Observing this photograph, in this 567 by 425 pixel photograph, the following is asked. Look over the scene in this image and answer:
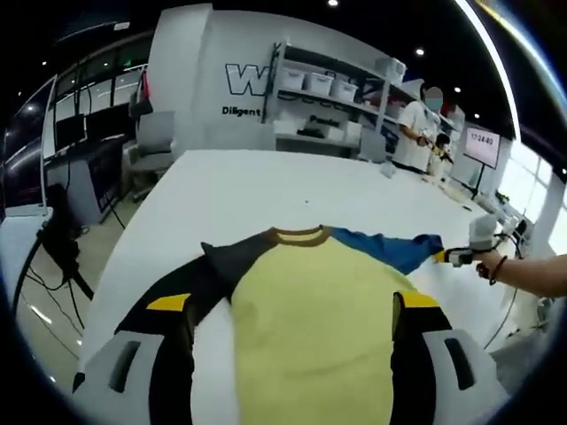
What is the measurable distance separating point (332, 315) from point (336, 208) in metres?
0.35

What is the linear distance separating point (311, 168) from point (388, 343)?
759 mm

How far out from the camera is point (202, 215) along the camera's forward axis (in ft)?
1.36

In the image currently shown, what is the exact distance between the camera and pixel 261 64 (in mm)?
1958

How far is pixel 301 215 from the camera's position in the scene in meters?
0.48

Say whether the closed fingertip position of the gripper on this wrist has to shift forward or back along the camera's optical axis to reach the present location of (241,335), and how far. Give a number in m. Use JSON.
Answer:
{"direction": "forward", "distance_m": 0.075}

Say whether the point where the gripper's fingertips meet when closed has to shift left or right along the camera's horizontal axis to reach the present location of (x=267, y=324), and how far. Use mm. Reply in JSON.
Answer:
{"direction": "left", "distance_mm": 24}

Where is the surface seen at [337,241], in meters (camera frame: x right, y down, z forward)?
(0.110, 0.062, 0.397)

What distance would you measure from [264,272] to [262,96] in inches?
101.87

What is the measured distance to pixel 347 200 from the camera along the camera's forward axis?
0.60 m

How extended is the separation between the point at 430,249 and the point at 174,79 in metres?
2.68

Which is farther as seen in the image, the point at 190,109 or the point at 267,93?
the point at 267,93

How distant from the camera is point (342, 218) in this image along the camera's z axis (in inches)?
19.59

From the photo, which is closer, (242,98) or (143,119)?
(143,119)

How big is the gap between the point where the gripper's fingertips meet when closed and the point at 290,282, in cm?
17.2

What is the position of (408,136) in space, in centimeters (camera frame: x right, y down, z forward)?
(103.0, -64.5, 126.2)

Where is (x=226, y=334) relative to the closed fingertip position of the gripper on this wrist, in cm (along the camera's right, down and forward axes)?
(-7.8, 10.9, 7.6)

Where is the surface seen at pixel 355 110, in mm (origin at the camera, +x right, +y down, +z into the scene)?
(1117, -1683, 2618)

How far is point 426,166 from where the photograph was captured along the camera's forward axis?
4.700ft

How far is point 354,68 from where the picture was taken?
1.85m

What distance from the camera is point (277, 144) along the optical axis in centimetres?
249.3

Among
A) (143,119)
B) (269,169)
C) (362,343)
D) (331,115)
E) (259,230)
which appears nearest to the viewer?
(362,343)

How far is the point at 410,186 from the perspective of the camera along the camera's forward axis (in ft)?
3.12

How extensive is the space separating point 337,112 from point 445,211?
2.48m

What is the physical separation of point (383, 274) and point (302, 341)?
0.693 feet

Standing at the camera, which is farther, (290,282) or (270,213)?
(270,213)

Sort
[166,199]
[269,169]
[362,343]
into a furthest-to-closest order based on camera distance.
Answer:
[269,169]
[166,199]
[362,343]
